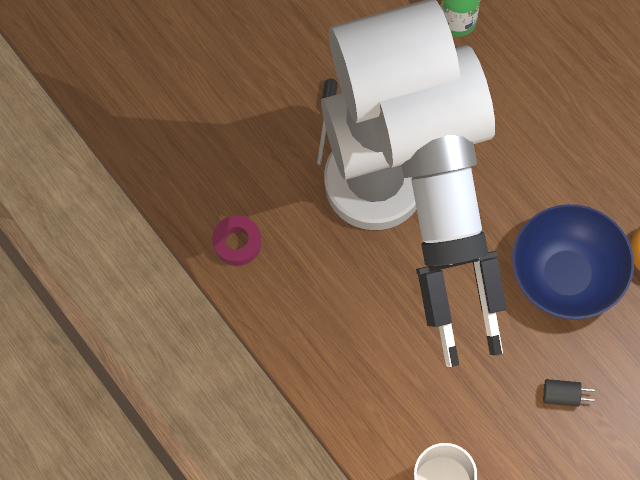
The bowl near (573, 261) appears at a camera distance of 1.97 metres.
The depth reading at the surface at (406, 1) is 2.11 metres.
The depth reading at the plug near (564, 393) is 1.88 metres.
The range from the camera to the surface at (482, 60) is 2.07 metres.
